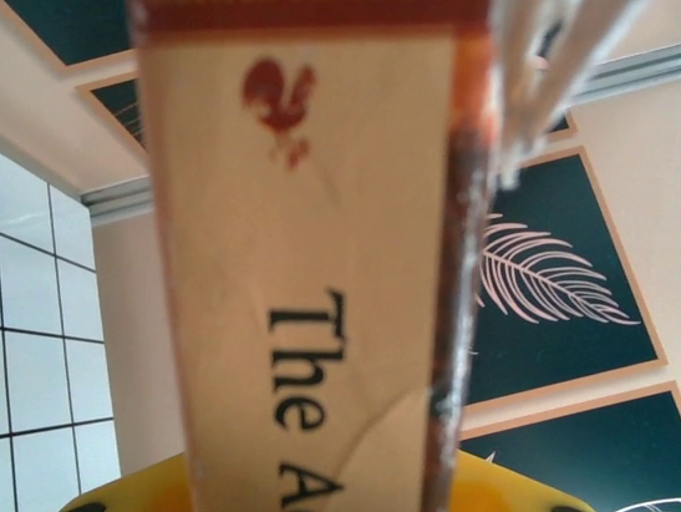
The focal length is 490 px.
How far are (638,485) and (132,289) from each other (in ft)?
2.390

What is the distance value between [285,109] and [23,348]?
549mm

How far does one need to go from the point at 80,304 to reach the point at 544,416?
617 mm

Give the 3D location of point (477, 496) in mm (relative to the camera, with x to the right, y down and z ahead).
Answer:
(19, 33, 68)

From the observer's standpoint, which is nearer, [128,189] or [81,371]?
[81,371]

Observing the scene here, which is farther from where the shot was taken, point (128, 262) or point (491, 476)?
point (128, 262)

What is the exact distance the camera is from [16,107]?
0.512 meters

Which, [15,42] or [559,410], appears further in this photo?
[559,410]

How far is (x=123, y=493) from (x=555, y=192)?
0.756m

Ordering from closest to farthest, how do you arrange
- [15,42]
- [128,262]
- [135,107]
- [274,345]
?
[274,345], [15,42], [135,107], [128,262]

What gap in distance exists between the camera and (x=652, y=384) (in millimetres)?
656

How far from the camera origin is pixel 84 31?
44.8 centimetres

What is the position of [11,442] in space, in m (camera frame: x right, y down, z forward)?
(-0.302, 0.171, 0.431)

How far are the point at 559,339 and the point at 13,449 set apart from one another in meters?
0.648

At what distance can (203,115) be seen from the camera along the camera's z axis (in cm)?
4.2

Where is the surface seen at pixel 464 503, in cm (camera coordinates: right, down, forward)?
(1.8, 3.5, 7.0)

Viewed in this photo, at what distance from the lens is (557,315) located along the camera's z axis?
68.2 centimetres

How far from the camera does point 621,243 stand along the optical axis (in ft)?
2.316

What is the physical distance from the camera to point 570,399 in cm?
65.2

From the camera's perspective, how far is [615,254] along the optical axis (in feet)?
2.304

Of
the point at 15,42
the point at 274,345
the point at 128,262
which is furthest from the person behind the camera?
the point at 128,262

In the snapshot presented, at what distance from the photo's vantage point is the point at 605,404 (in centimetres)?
65.0

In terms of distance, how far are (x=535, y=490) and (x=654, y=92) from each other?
0.875 meters
